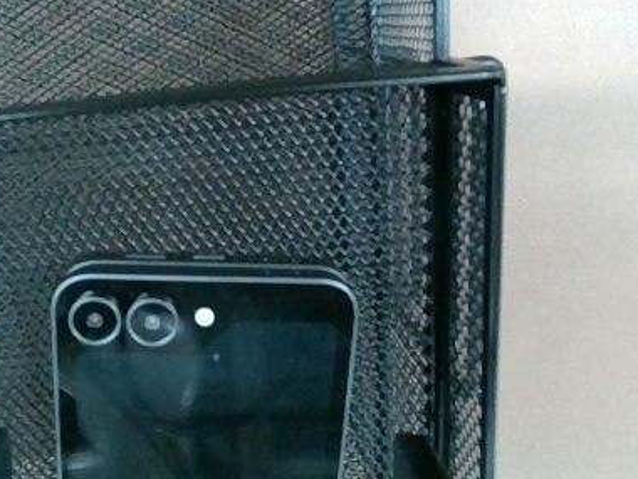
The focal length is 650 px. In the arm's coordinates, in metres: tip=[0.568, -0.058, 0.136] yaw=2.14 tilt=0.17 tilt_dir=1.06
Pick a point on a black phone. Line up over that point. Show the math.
Black phone: at (203, 370)
Where the gripper would land: (208, 449)
Gap right in the image ~ -0.001 m
Gap up in the image ~ 0.024 m
Image right, in the arm's axes = (cos(yaw), sin(yaw)) = (cos(2.14), sin(2.14)) = (-0.539, 0.842)
Image up, in the arm's axes = (-sin(yaw), cos(yaw)) = (-0.842, -0.539)
Move = gap right * image right + gap up * image up = -0.001 * (-0.539, 0.842) + 0.024 * (-0.842, -0.539) = (-0.020, -0.014) m
Target = tip + move = (0.568, -0.058) + (-0.020, -0.014) = (0.548, -0.072) m
Distance to move = sqrt((-0.020)**2 + (-0.014)**2) = 0.024 m
Lined up before moving (within 0.02 m)? 0.024 >= 0.02, so no
